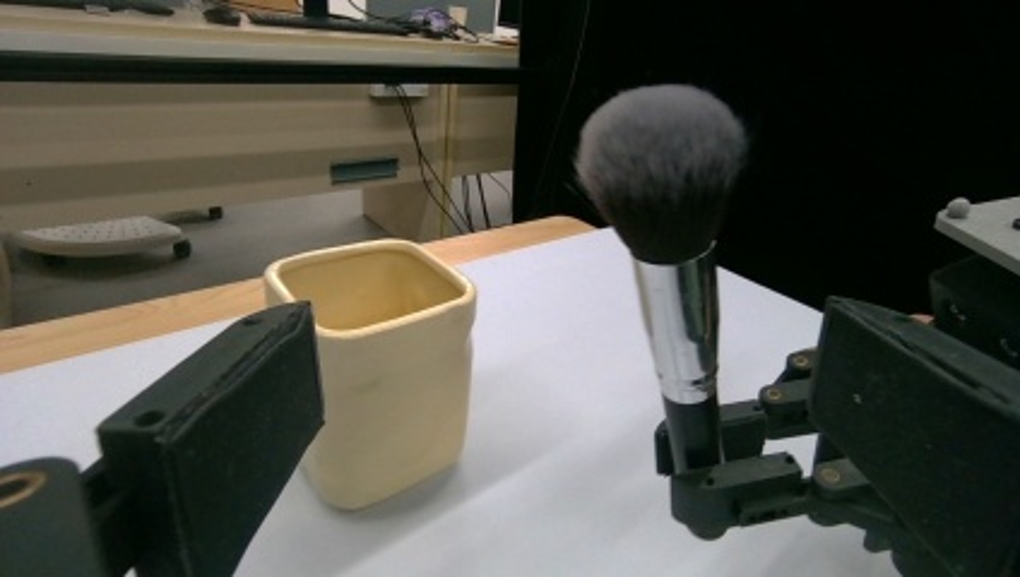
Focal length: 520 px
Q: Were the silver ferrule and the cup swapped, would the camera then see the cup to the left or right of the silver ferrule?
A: Right.
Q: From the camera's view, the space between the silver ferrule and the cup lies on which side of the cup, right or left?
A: Right.
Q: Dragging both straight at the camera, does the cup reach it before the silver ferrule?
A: No.
